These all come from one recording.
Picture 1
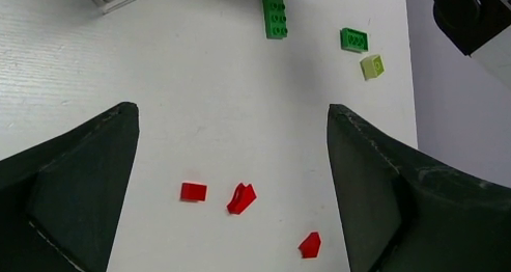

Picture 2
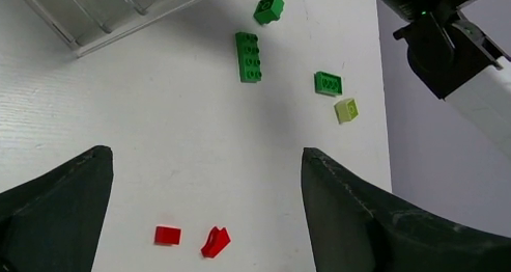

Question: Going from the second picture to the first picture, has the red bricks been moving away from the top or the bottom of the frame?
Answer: The bottom

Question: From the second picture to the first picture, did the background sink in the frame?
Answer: No

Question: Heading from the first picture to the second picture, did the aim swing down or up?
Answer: Up

